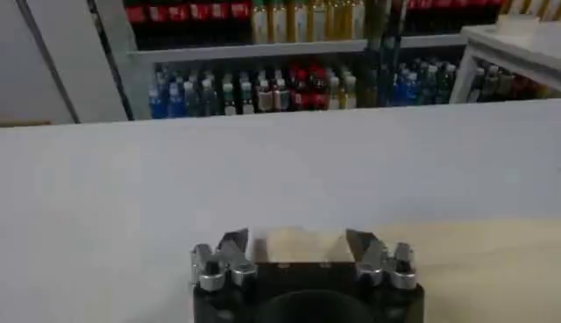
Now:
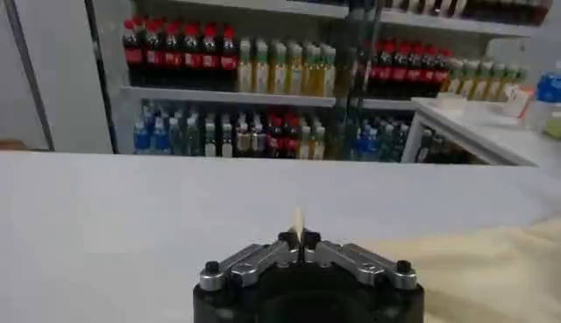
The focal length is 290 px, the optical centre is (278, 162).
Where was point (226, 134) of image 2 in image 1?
[246, 94]
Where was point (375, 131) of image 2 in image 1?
[415, 75]
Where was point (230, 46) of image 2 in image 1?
out of view
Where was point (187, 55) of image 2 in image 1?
[192, 7]
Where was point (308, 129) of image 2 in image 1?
[336, 80]
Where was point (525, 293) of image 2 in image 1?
out of view
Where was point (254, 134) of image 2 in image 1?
[276, 92]
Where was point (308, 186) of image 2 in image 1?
[343, 143]
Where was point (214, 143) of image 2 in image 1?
[234, 105]
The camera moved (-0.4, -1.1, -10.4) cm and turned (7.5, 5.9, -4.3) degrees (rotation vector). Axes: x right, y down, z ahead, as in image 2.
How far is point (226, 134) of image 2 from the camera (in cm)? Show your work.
In image 1: (246, 94)
Lens distortion: small
With the camera's turn undone = (246, 94) rotated by (-7.5, -5.9, 4.3) degrees = (220, 129)
Parallax in x = 220 − 226 = -6 px, too small to triangulate
Depth by eye ≈ 126.4 cm
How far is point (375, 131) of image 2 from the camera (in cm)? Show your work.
In image 1: (415, 75)
Lens distortion: small
With the camera's turn undone = (415, 75) rotated by (-7.5, -5.9, 4.3) degrees = (381, 126)
Parallax in x = 381 − 375 = 6 px, too small to triangulate
Depth by eye ≈ 138.3 cm
